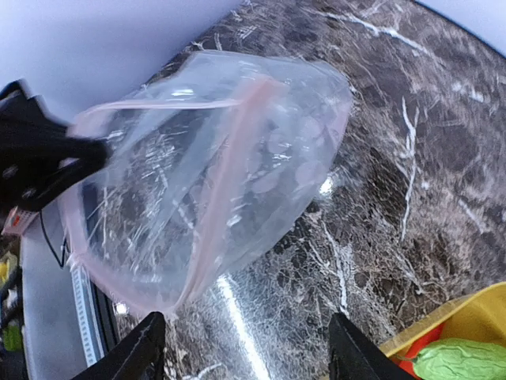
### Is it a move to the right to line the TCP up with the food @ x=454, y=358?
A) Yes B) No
A

